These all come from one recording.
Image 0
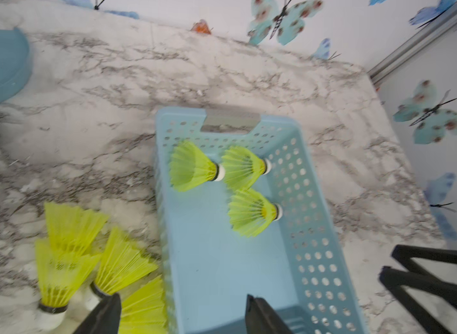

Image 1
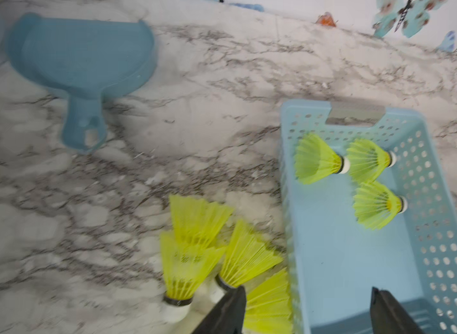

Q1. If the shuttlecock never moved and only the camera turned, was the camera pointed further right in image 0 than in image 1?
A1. yes

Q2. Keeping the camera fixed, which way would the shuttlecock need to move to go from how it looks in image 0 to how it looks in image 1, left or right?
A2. right

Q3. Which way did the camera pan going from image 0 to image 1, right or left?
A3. left

